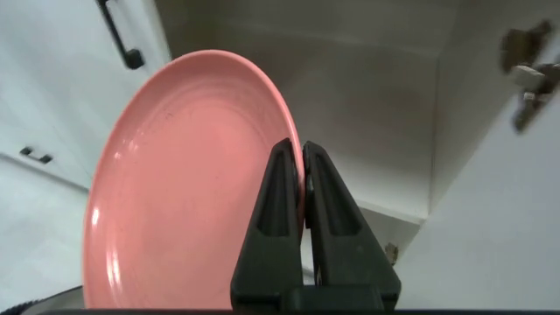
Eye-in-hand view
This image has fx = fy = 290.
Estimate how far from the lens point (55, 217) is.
It's 897 millimetres away.
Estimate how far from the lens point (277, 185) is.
It's 93 millimetres away.
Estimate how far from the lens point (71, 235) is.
It's 854 millimetres away.
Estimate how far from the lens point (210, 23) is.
It's 761 millimetres away.
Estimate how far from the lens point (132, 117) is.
It's 179 millimetres away.
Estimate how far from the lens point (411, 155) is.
It's 452 millimetres away.
